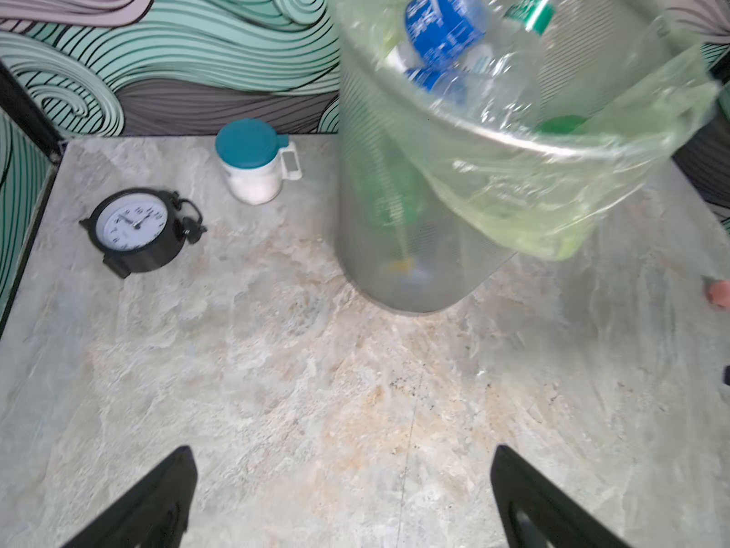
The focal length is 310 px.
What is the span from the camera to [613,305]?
0.483 meters

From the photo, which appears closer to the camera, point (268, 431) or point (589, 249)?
point (268, 431)

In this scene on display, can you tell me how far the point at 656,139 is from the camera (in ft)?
0.602

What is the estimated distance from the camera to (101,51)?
0.412m

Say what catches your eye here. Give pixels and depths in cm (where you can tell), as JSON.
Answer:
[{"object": "black alarm clock", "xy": [136, 227], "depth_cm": 39.1}, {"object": "teal lid", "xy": [255, 160], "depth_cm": 40.2}, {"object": "bin", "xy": [410, 238]}]

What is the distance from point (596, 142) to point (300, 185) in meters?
0.403

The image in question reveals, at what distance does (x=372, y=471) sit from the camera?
33.6cm

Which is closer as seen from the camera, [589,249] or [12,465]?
[12,465]

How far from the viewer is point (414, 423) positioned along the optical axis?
365 mm

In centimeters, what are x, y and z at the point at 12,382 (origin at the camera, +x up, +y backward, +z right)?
(-11.3, -31.4, -39.7)

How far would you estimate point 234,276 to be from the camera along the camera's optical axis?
0.411 metres

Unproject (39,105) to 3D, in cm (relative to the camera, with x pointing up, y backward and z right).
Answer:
(24.4, -44.7, -50.6)

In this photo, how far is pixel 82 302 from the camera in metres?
0.363

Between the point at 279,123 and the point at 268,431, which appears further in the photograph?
the point at 279,123

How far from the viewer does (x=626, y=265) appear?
1.713 feet

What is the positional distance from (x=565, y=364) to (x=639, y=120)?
30.1cm

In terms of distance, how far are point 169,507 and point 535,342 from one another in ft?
1.513

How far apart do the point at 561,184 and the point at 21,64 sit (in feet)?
2.191
